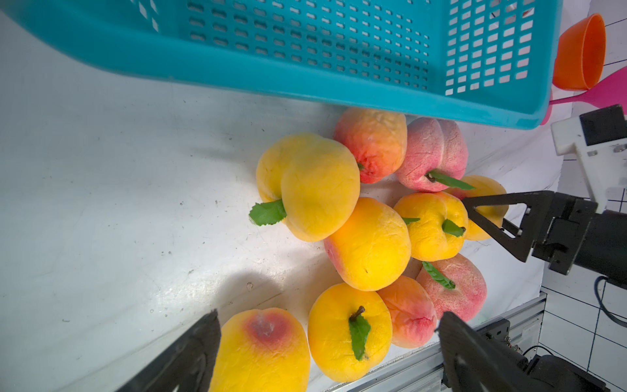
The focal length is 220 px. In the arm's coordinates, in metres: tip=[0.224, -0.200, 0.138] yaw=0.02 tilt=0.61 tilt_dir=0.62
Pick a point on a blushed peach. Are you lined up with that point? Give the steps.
Blushed peach: at (371, 131)
Going straight down, the gripper lands at: (255, 239)
Gap right in the picture ≈ 0.078 m
Gap up in the picture ≈ 0.085 m
Picture right, in the arm's axes = (cos(yaw), sin(yaw)) = (cos(0.02), sin(0.02)) = (1.000, 0.020)
Picture up, in the arm's axes = (-sin(yaw), cos(yaw)) = (-0.020, 1.000)
Move = gap right × picture right + gap up × picture up = 0.078 × (1.000, 0.020) + 0.085 × (-0.020, 1.000) = (0.076, 0.087) m
Target = tip + move = (0.224, -0.200) + (0.076, 0.087) = (0.300, -0.113) m
Distance to move = √(0.076² + 0.087²) = 0.116 m
Lined up (within 0.02 m)? 0.116 ≥ 0.02, so no
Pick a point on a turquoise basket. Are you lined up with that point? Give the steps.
Turquoise basket: at (447, 59)
Going straight down, the gripper lands at: (255, 239)
Gap right in the picture ≈ 0.234 m
Gap up in the picture ≈ 0.180 m
Picture right, in the arm's axes = (cos(yaw), sin(yaw)) = (cos(0.02), sin(0.02)) = (1.000, 0.020)
Picture up, in the arm's axes = (-sin(yaw), cos(yaw)) = (-0.020, 1.000)
Move = gap right × picture right + gap up × picture up = 0.234 × (1.000, 0.020) + 0.180 × (-0.020, 1.000) = (0.230, 0.185) m
Target = tip + move = (0.224, -0.200) + (0.230, 0.185) = (0.454, -0.015) m
Distance to move = √(0.230² + 0.185²) = 0.295 m
Lined up (within 0.02 m)? 0.295 ≥ 0.02, so no
